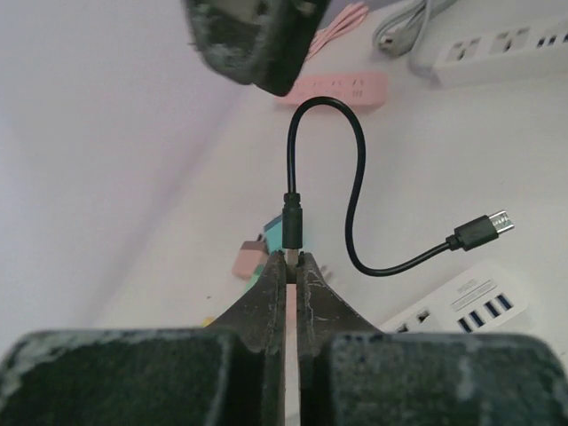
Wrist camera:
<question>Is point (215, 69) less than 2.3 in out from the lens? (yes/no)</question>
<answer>No.</answer>
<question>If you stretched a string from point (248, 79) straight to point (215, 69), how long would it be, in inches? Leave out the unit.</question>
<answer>0.3</answer>
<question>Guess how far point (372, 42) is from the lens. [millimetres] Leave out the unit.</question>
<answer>564</answer>
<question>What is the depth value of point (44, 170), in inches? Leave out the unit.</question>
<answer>24.0</answer>
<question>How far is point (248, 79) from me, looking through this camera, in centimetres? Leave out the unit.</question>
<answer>8.1</answer>
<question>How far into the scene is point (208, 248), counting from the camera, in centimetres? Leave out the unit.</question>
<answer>58.0</answer>
